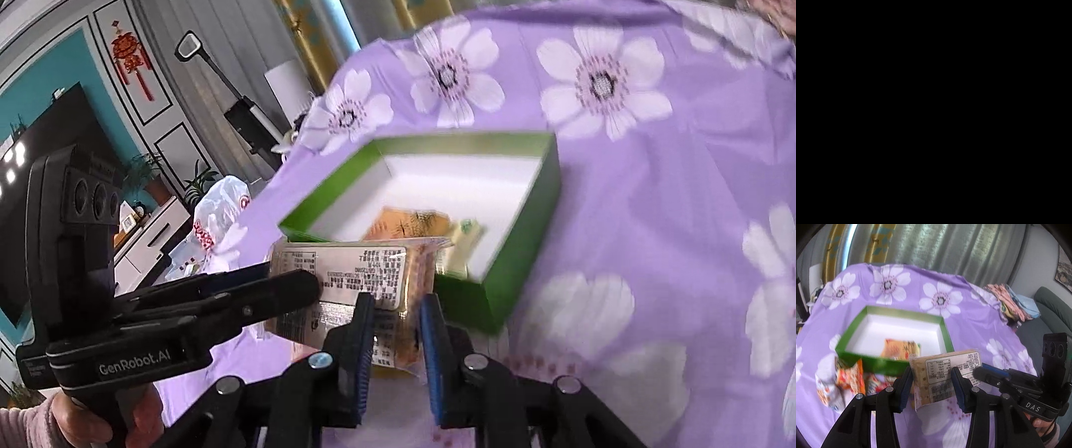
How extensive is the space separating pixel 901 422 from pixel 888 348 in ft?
0.539

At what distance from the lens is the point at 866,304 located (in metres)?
0.427

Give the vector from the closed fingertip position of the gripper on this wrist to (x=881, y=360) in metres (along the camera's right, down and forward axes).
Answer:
(-0.097, 0.000, 0.050)

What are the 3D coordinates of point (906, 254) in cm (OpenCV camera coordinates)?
(-23.3, -76.2, 66.7)

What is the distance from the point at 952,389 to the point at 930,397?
3.1cm

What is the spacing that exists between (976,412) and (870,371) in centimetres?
23.0

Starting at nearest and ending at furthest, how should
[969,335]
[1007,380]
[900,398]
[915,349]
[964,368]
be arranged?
[900,398] → [1007,380] → [964,368] → [915,349] → [969,335]

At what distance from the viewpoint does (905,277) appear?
1.527 ft

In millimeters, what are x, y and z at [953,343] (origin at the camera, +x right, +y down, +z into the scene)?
(70, 7, 373)

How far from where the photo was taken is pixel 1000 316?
25.49 inches

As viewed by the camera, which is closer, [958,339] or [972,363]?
[972,363]

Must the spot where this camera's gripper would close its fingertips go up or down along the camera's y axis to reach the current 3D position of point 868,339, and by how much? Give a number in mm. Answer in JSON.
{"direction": "up", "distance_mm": 44}

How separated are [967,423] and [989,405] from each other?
186mm

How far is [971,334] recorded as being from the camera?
1.498 ft

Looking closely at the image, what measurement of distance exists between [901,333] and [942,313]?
0.271m

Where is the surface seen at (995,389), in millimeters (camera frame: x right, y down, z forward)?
(198, 151, 272)

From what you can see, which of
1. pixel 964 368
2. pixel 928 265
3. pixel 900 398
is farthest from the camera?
pixel 928 265

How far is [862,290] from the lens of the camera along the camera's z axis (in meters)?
0.429

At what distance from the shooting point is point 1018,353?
53.8 centimetres

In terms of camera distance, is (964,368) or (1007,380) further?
(964,368)

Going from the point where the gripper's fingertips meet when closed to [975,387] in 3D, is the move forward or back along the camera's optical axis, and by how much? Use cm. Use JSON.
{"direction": "back", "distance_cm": 5.3}

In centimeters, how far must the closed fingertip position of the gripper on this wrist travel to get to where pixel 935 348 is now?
20.9

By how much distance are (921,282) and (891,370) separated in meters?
0.473

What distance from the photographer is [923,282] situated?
50.0 cm

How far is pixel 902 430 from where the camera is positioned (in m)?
0.145

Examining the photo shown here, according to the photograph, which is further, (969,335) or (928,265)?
(928,265)

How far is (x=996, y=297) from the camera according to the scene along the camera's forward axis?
1.990ft
